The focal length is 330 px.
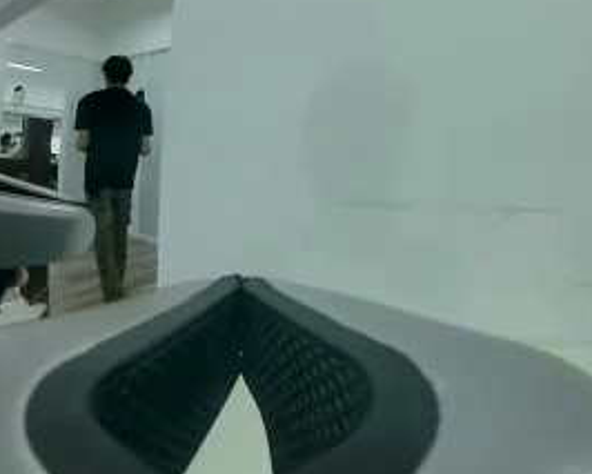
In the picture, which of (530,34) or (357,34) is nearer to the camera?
(530,34)

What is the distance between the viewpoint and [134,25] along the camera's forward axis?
3102 mm

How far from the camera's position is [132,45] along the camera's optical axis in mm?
3221

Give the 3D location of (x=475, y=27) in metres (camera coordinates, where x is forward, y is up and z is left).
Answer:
(0.595, 0.413, -0.406)

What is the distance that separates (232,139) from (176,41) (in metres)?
0.418

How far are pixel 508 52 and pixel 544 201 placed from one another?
1.022 ft

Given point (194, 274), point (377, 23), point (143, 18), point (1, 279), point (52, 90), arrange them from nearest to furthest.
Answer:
point (1, 279) → point (377, 23) → point (194, 274) → point (143, 18) → point (52, 90)

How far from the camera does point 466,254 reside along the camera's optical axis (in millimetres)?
715

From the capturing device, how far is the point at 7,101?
10.517 feet

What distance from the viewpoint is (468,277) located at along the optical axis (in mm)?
723

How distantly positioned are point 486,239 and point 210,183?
719 millimetres

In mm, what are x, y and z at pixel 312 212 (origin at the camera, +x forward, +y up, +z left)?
(844, 59, -42)

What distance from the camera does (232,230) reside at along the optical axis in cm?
95.5

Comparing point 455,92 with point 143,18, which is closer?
point 455,92

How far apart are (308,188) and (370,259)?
0.223 meters

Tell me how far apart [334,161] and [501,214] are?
382mm

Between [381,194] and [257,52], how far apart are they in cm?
50.4

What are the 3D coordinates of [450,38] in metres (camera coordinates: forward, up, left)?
(0.622, 0.401, -0.354)

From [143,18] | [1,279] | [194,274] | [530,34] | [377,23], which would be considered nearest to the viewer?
[1,279]

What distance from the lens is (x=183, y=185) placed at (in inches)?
39.69

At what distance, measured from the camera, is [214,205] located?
968mm

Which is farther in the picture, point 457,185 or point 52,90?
point 52,90

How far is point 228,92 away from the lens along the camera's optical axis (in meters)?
0.877
